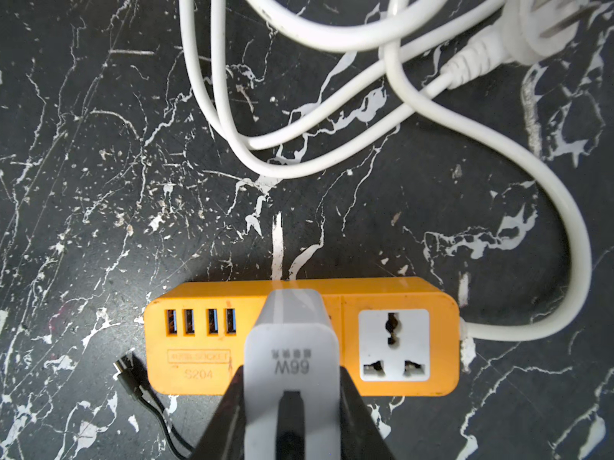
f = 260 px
**Question:** The orange power strip seen at x=200, y=346 and the surface at x=474, y=311: how much farther off is the second one? Report lengths in centimetres. (Use "missing" if it's out of view.)
**Answer:** 3.3 cm behind.

**Question:** Can you measure the loose plug seen at x=124, y=365 to the surface at x=274, y=139? Report lengths in centimetres. (Use "missing" if it's out of view.)
**Answer:** About 16.7 cm, straight-line.

**Question:** Is there a white charger adapter in view?
**Answer:** yes

